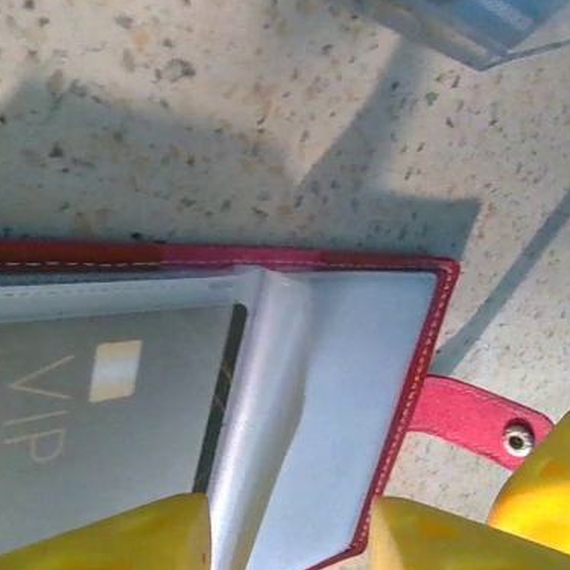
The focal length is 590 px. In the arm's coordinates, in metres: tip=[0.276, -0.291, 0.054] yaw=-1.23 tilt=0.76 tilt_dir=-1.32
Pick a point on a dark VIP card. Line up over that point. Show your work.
Dark VIP card: at (84, 420)
Where the gripper would land: (171, 421)
Gap right in the image ≈ -0.017 m
Gap up in the image ≈ 0.010 m
Image right, in the arm's axes = (cos(yaw), sin(yaw)) = (cos(-1.23), sin(-1.23)) = (0.334, -0.942)
Image up, in the arm's axes = (-sin(yaw), cos(yaw)) = (0.942, 0.334)
Move = gap right × image right + gap up × image up = -0.017 × (0.334, -0.942) + 0.010 × (0.942, 0.334) = (0.004, 0.019) m
New position = tip + move = (0.276, -0.291) + (0.004, 0.019) = (0.280, -0.272) m
Distance to move = √(0.004² + 0.019²) = 0.019 m
Lined up before the move (within 0.02 m)? 0.019 < 0.02, so yes
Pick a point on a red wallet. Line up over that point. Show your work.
Red wallet: at (449, 409)
Where the gripper would land: (171, 421)
Gap right in the image ≈ 0.099 m
Gap up in the image ≈ -0.052 m (measured parallel to the ground, though from here the point appears above the landing spot)
Image right, in the arm's axes = (cos(yaw), sin(yaw)) = (cos(-1.23), sin(-1.23)) = (0.334, -0.942)
Image up, in the arm's axes = (-sin(yaw), cos(yaw)) = (0.942, 0.334)
Move = gap right × image right + gap up × image up = 0.099 × (0.334, -0.942) + (-0.052) × (0.942, 0.334) = (-0.016, -0.111) m
New position = tip + move = (0.276, -0.291) + (-0.016, -0.111) = (0.260, -0.402) m
Distance to move = √((-0.016)² + (-0.111)²) = 0.112 m
Lined up before the move (within 0.02 m)? 0.112 ≥ 0.02, so no
